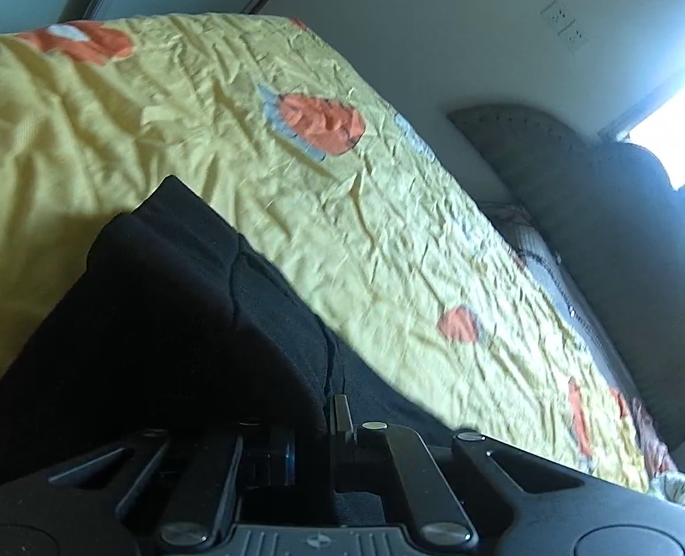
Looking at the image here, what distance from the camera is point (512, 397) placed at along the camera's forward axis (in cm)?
46.8

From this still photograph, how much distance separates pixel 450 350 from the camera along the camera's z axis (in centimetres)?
41.1

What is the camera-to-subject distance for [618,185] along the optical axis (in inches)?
53.44

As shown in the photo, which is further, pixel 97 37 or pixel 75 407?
pixel 97 37

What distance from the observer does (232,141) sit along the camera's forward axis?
1.071ft

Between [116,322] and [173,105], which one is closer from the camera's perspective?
[116,322]

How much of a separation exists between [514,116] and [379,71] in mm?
478

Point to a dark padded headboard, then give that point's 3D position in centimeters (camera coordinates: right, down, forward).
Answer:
[621,233], at (104.7, -17.6, 143.4)

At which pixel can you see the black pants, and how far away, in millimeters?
(155, 318), 147 millimeters

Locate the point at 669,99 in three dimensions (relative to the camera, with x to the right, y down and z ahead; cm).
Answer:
(118.7, -65.7, 119.5)

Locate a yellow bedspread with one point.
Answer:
[23, 138]

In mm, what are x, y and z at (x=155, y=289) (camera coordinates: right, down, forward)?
(-65, 4, 145)

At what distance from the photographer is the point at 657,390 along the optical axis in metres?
1.725

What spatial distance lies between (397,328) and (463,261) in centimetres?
25.3

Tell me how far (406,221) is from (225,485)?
0.446 meters

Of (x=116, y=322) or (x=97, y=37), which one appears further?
(x=97, y=37)

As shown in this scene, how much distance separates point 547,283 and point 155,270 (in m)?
1.164

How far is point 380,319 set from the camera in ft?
1.132

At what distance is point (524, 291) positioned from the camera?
73.9 centimetres

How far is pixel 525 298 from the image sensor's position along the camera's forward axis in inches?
28.78
